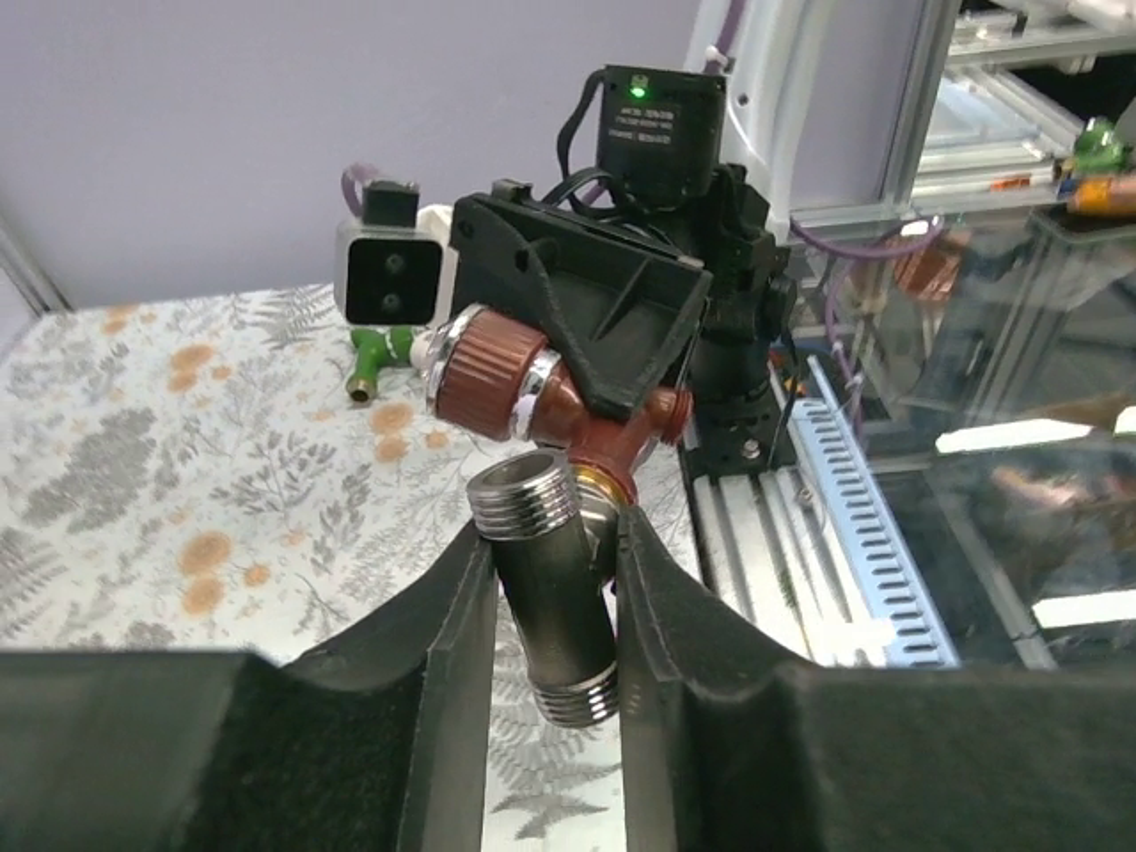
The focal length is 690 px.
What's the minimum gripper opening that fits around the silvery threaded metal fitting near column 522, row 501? 1.6 centimeters
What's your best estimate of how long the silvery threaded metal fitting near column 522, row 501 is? 5.2 centimeters
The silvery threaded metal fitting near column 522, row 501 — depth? 11.8 centimeters
